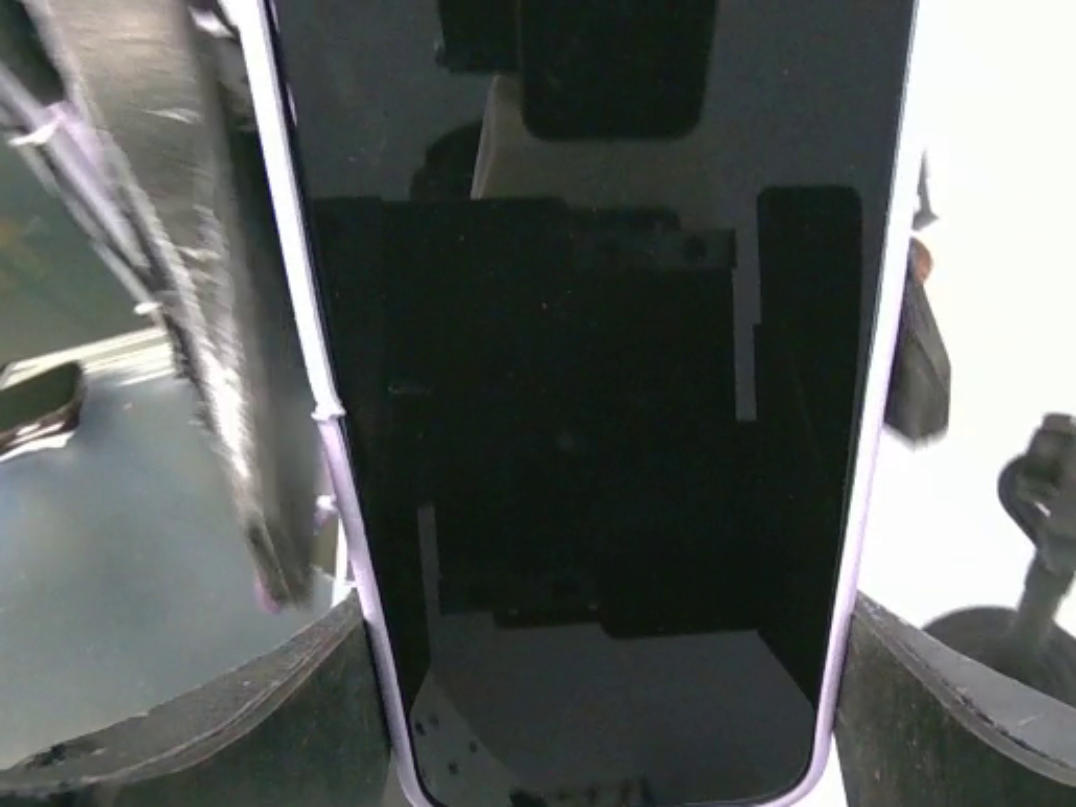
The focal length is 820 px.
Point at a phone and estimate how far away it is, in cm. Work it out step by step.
Pixel: (598, 312)
Edge pixels: (318, 416), (882, 416)
Size in the image = 882 − 318 = 564 px
Actual size ≈ 7.3 cm
Distance = focal length × actual size ÷ size in the image = 820 × 7.3 ÷ 564 = 10.6 cm
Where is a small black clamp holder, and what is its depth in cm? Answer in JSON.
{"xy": [1058, 486], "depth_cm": 27.4}
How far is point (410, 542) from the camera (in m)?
0.112
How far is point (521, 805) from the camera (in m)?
0.135
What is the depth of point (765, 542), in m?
0.116
